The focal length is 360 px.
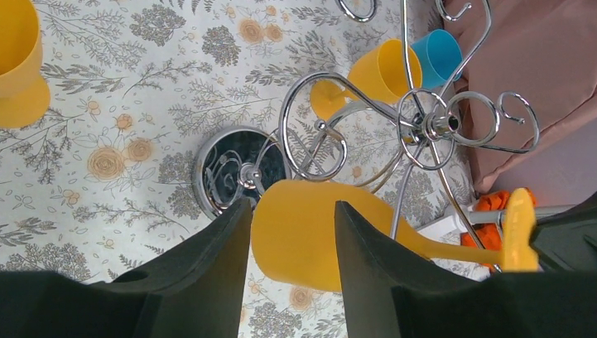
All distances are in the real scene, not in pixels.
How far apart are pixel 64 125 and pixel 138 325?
43.6 centimetres

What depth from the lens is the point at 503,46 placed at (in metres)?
0.614

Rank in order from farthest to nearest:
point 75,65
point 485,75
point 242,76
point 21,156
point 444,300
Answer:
point 485,75 → point 242,76 → point 75,65 → point 21,156 → point 444,300

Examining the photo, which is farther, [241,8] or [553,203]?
[553,203]

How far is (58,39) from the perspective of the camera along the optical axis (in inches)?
16.15

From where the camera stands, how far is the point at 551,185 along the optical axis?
28.95 inches

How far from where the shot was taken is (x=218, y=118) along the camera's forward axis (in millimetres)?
503

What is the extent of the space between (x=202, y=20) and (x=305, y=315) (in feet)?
1.513

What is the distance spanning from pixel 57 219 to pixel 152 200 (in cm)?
10.1

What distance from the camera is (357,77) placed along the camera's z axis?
1.628 feet

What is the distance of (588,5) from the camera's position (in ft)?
1.600

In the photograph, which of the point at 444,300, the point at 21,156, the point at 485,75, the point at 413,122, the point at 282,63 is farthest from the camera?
the point at 485,75

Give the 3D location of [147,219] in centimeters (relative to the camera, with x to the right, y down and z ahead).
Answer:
(-18.6, 6.2, 43.9)

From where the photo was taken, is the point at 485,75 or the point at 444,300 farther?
the point at 485,75

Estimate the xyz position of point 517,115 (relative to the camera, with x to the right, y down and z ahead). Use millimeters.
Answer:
(387, -94, 619)

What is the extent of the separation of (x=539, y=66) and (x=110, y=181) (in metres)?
0.648

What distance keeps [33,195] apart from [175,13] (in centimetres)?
29.1

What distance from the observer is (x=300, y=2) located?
60.9 cm

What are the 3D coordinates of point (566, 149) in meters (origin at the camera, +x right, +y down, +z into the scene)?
(0.536, -0.039, 0.701)

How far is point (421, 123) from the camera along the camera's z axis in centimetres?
23.5

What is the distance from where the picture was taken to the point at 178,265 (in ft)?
0.266

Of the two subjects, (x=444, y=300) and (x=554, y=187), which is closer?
(x=444, y=300)

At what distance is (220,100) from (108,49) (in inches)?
6.04
